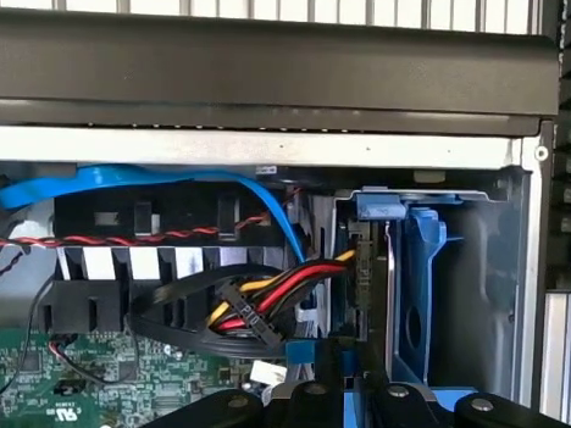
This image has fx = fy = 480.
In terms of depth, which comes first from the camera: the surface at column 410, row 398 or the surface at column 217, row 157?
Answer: the surface at column 410, row 398
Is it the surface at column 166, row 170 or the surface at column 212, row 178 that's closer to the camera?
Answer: the surface at column 166, row 170
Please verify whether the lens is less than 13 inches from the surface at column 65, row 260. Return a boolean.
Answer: true
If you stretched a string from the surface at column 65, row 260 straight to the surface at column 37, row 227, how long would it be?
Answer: 0.7 inches
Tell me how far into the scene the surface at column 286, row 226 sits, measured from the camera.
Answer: 8.5 inches
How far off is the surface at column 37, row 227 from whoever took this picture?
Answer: 8.6 inches
